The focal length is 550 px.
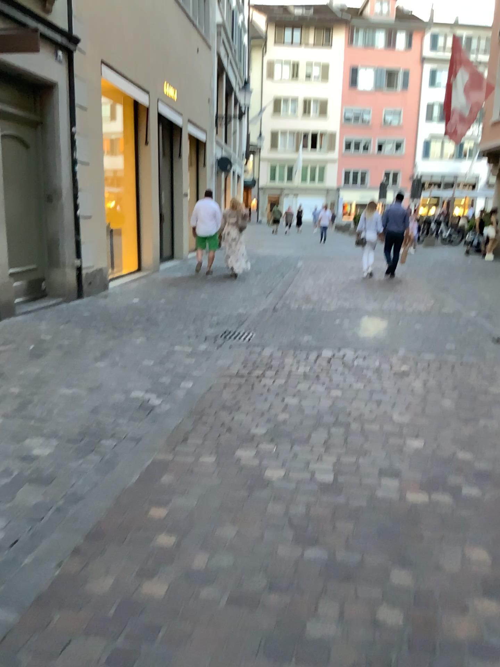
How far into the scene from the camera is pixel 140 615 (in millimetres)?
1824

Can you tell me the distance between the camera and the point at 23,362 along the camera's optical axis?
478 cm

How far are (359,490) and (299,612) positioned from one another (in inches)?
36.2

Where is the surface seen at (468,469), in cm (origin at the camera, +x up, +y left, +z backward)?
(-72, -110, -279)

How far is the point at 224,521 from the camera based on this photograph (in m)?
2.35

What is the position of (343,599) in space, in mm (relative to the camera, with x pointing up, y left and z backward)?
(-907, -315, -1842)

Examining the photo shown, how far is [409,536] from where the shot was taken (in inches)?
89.4

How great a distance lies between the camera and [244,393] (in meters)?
4.08

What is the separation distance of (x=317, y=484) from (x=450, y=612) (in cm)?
95

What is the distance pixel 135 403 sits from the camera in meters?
3.89

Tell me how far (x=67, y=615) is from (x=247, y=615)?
1.95ft

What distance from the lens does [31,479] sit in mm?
2713

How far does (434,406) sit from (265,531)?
6.02 feet

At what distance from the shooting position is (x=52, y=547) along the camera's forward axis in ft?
7.07

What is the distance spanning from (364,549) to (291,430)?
1233 mm

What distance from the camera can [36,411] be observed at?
370 centimetres

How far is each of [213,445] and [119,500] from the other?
735mm

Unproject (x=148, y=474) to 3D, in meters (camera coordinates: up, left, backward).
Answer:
(-0.75, 0.51, -2.79)
